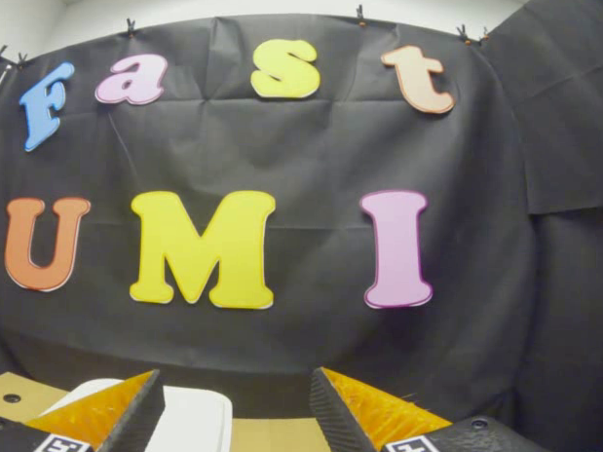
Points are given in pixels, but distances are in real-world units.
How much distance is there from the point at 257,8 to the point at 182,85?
50.1 cm

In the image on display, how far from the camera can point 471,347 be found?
0.66 m

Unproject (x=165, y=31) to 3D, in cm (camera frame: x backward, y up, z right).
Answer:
(-77.4, 76.1, -41.0)

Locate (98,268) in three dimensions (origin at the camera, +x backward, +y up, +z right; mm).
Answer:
(-634, -116, -490)

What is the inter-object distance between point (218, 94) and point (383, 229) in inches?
22.86

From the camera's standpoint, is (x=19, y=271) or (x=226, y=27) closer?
(x=19, y=271)

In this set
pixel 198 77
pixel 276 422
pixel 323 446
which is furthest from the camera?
pixel 198 77

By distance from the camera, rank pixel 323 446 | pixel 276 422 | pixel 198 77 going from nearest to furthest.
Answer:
pixel 323 446 → pixel 276 422 → pixel 198 77

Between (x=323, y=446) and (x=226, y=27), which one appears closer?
(x=323, y=446)

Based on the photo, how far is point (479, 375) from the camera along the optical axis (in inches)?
25.12

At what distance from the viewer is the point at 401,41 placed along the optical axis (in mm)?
807

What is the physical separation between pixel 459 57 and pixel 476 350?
989 mm

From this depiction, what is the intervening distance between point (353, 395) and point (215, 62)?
0.94 m

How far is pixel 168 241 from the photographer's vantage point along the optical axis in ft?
2.20

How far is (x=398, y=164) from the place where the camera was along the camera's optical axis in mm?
737

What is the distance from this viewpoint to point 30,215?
62.0 cm

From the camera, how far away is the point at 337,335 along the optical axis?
663 mm

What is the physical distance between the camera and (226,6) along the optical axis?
0.85 metres

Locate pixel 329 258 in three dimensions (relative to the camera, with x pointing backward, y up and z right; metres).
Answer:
(-0.693, -0.082, 0.065)

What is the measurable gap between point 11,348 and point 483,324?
1.33 m

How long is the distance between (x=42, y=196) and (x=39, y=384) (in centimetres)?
63.8

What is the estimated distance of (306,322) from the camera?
0.66m
